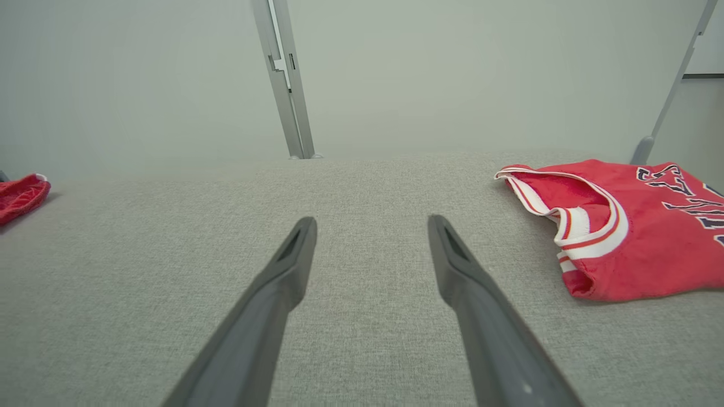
### How far does the camera sit from the point at (475, 107)?
The depth of the point at (475, 107) is 28.1 in.

### Which is farther from the spot the photo was taken from, the point at (416, 225) or the point at (451, 371)?
Between the point at (416, 225) and the point at (451, 371), the more distant from the lens is the point at (416, 225).

### Can you tell how far the point at (491, 176) is from the camera?
The point at (491, 176) is at a depth of 14.1 in.

